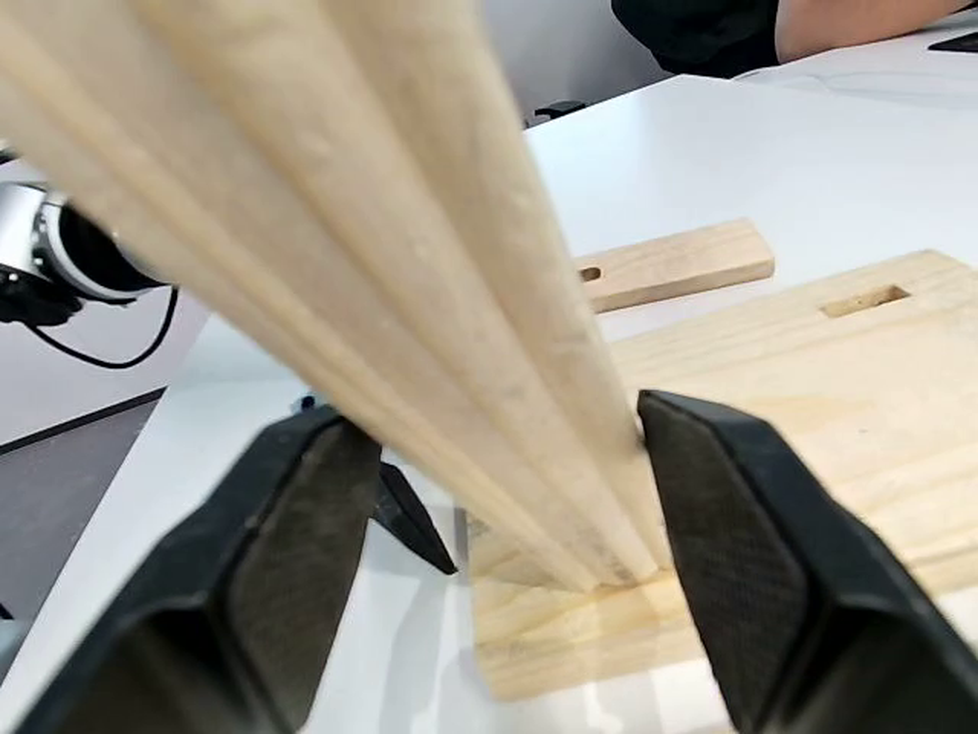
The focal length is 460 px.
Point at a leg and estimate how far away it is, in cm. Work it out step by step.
Pixel: (382, 230)
Opposite edges: (277, 357), (499, 69)
Size in the image = √((499 - 277)² + (357 - 69)²) = 364 px
Physical size ≈ 4.7 cm
Distance from the camera = focal length × physical size / size in the image = 460 × 4.7 / 364 = 5.9 cm
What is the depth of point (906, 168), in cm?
31.7
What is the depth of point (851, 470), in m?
0.14
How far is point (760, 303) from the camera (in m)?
0.21
